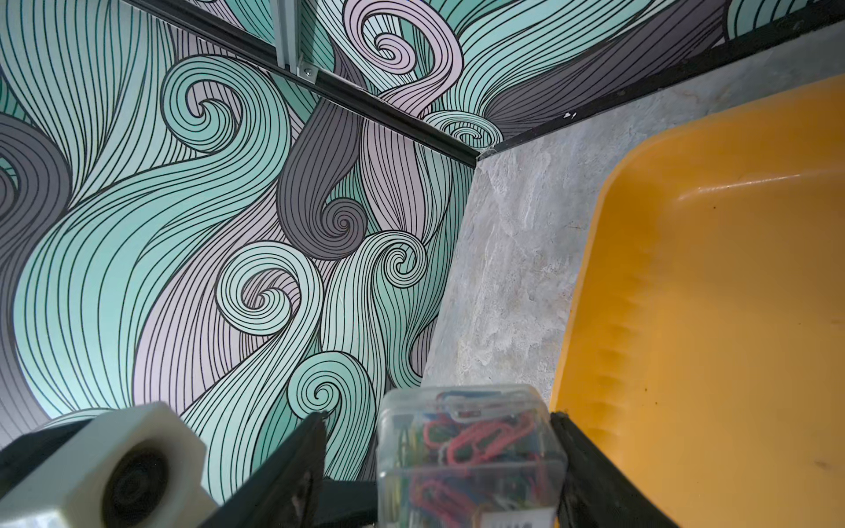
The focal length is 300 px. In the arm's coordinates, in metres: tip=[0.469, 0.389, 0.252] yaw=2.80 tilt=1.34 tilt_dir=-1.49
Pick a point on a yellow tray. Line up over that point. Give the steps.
Yellow tray: pixel (699, 382)
Spot straight below the gripper: (753, 464)
Offset right in the picture ~ -0.007 m
Offset up in the picture ~ 0.049 m
Picture right, in the arm's axes = (cos(yaw), sin(yaw)) = (cos(2.80), sin(2.80)) = (-0.942, 0.335)
Picture up, in the arm's axes = (-sin(yaw), cos(yaw)) = (-0.335, -0.942)
Move = offset right * picture right + offset up * picture up = -0.007 * (-0.942, 0.335) + 0.049 * (-0.335, -0.942) = (-0.010, -0.049) m
Target = tip + move = (0.469, 0.389) + (-0.010, -0.049) = (0.459, 0.340) m
Length of the move = sqrt((-0.010)**2 + (-0.049)**2) = 0.050 m
Already lined up (within 0.02 m)? 0.050 >= 0.02, so no
